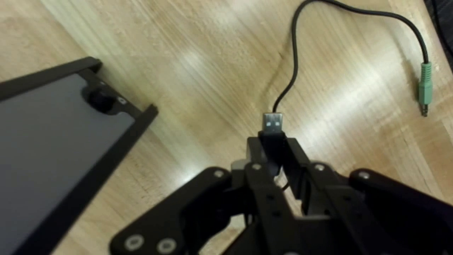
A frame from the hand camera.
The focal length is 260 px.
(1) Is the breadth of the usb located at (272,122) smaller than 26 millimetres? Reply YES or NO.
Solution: YES
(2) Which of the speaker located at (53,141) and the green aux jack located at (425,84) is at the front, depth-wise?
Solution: The speaker
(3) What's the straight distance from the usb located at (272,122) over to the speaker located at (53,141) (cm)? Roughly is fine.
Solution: 12 centimetres
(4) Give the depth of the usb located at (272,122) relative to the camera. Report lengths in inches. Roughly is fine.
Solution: 7 inches
